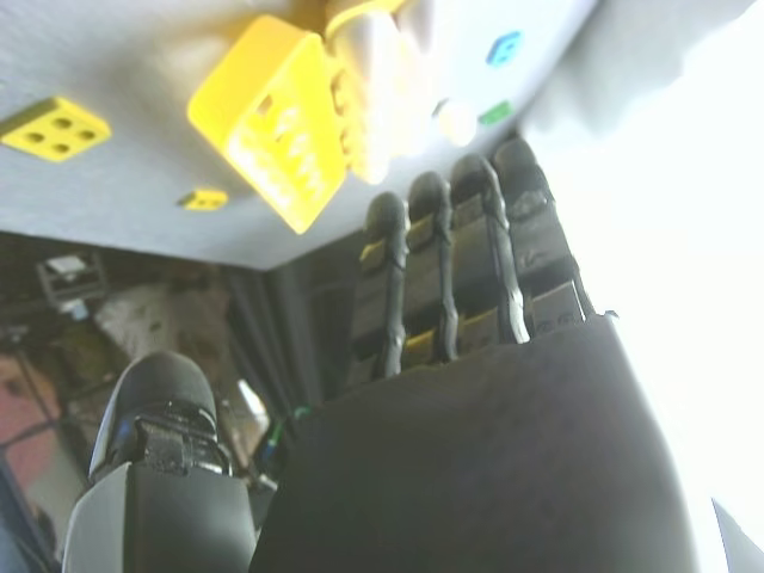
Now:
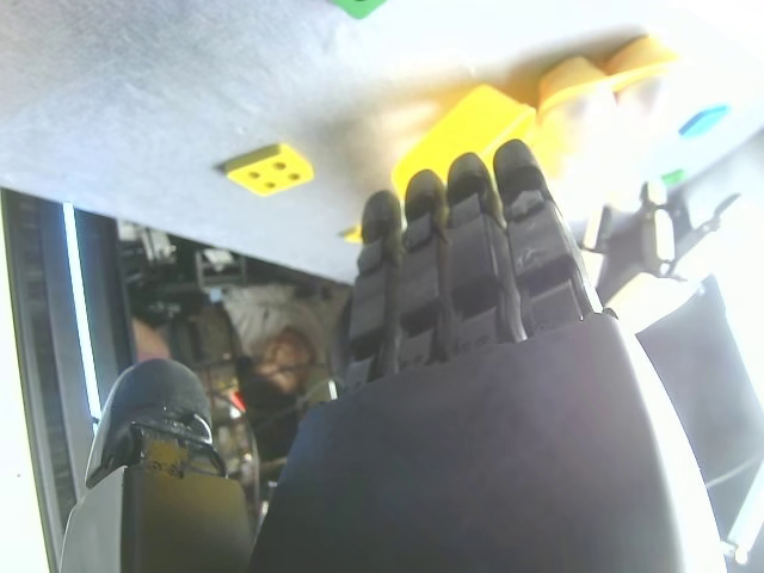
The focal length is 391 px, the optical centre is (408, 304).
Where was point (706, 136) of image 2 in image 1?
[514, 65]
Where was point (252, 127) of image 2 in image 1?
[11, 79]
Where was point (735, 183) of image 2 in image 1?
[553, 109]
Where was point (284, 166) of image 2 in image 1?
[70, 123]
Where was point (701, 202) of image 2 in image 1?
[531, 132]
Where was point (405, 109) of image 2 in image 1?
[189, 45]
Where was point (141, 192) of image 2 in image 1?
out of view
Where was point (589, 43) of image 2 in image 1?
out of view
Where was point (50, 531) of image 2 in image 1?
out of view
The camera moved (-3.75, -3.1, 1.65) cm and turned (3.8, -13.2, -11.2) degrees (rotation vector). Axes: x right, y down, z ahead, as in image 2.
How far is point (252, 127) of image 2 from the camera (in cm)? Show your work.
In image 1: (11, 79)
Lens distortion: too large to triangulate
Depth: about 20.5 cm
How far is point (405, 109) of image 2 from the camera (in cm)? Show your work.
In image 1: (189, 45)
Lens distortion: small
Corrected for the turn = (189, 45) rotated by (-3.8, 13.2, 11.2) degrees = (345, 74)
Shift in x = 345 - 405 = -60 px
Pixels from centre = 345 - 408 = -63 px
Depth = (focal length * move right - pixels from centre * move ahead) / shift = (391 * (-3.75) - (-63) * 1.65) / (-60) = (-1466.25 - (-103.95)) / (-60) = -1362.3 / (-60) = 22.7 cm
